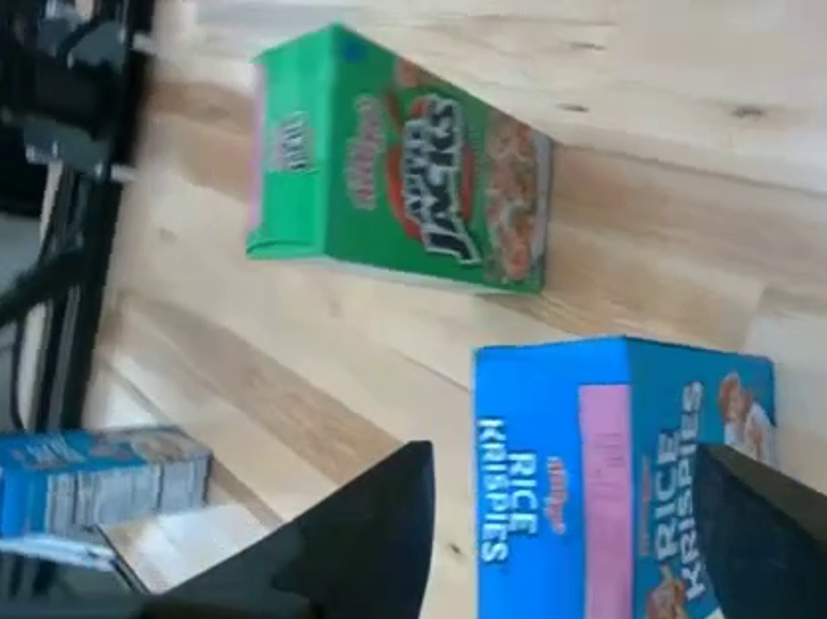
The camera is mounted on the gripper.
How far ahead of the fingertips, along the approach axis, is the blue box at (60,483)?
23.6 cm

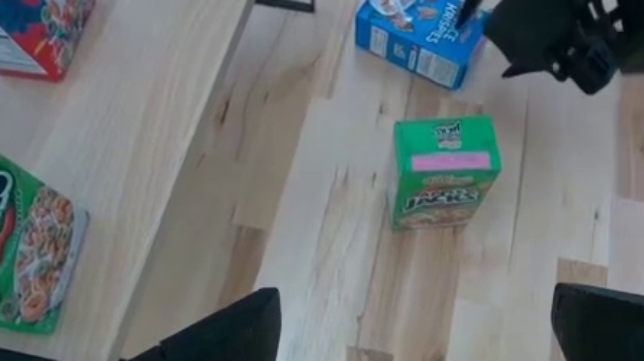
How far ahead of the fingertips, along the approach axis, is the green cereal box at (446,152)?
22.6 cm

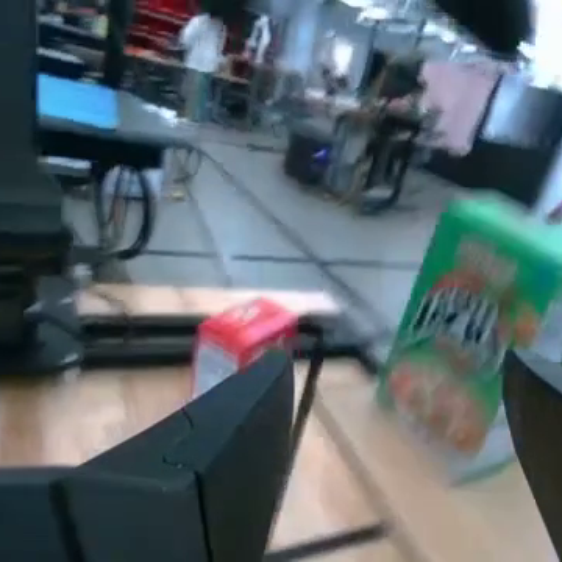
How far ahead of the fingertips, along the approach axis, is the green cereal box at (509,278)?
11.3 cm

